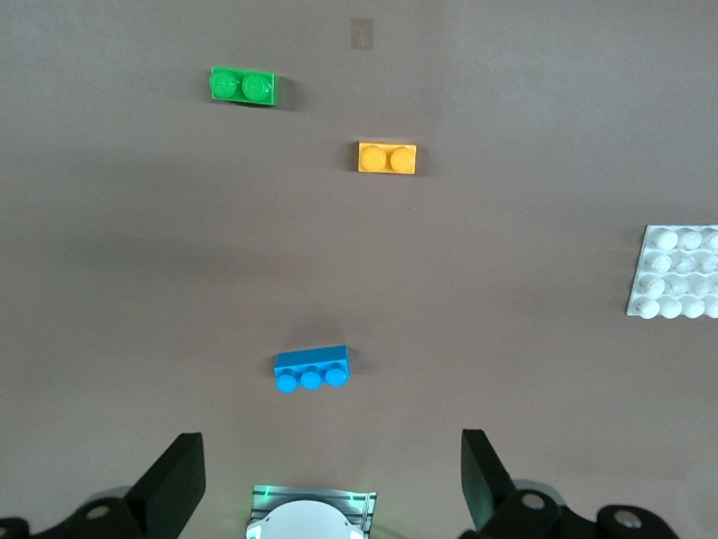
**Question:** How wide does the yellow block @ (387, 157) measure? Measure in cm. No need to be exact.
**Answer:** 3 centimetres wide.

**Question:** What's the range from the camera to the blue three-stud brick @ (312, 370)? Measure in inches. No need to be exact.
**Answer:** 22 inches.

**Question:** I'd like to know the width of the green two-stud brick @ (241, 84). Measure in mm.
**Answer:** roughly 31 millimetres

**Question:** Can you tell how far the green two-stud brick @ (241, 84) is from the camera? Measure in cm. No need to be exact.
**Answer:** Maybe 44 centimetres.

